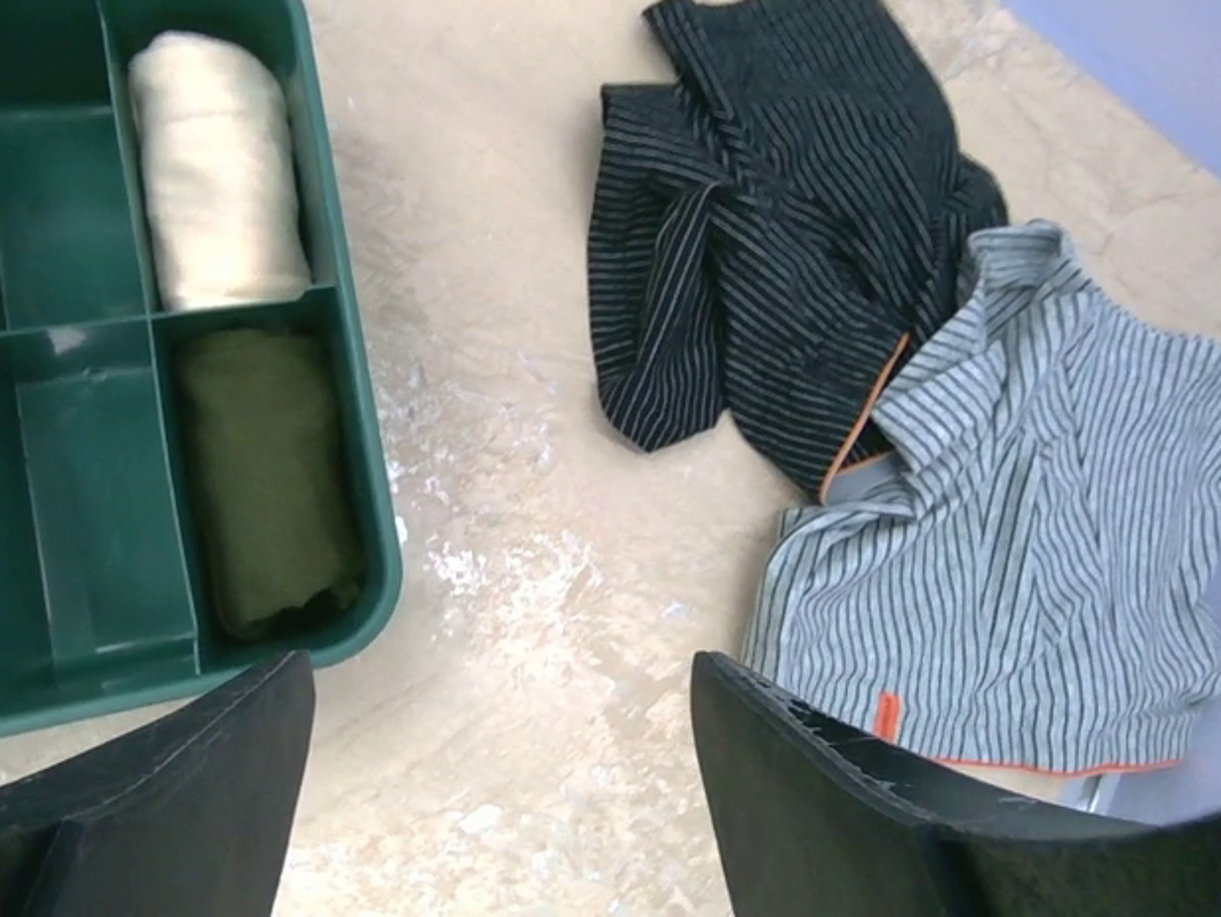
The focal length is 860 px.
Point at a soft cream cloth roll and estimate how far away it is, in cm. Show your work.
Pixel: (206, 91)
Edges: (198, 34), (237, 304)
Apparent size = sqrt((237 - 198)^2 + (304 - 34)^2) = 273 px
Actual size: about 9.6 cm
Distance from the camera = focal length * actual size / apparent size = 860 * 9.6 / 273 = 30.2 cm
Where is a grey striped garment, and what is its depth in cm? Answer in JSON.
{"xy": [984, 621], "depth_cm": 39.6}
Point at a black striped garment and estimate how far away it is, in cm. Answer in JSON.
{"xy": [840, 263], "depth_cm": 40.8}
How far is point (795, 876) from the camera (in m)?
0.094
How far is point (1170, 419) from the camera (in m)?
0.448
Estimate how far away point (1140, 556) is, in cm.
43.6
